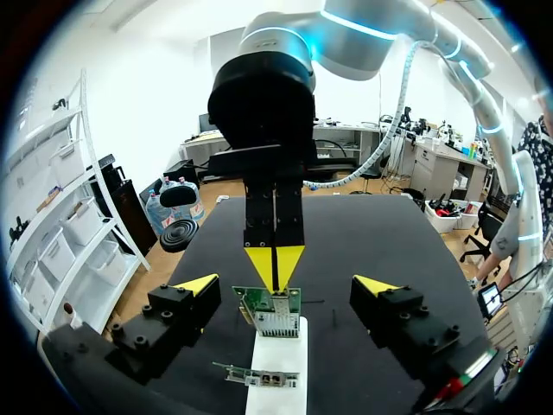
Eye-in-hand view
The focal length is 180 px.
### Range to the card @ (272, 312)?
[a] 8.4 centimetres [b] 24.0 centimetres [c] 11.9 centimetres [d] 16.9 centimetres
d

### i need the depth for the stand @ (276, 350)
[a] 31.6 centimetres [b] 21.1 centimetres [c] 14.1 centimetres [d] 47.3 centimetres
b

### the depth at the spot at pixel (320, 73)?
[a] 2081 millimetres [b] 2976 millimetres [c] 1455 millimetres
a

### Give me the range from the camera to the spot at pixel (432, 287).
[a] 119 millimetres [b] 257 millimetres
b

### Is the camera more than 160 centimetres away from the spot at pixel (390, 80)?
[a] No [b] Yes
b

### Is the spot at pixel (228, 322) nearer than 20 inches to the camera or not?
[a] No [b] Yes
b

